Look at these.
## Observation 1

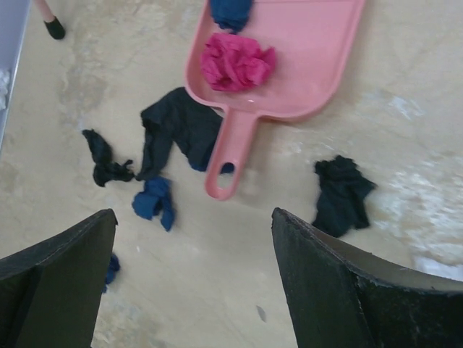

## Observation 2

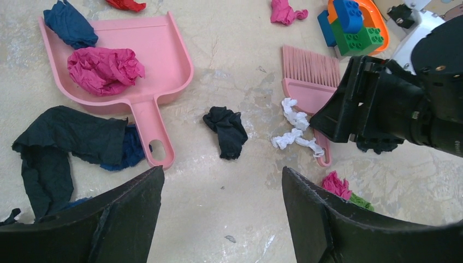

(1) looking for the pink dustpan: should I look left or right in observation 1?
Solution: Right
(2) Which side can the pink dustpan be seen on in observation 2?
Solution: Left
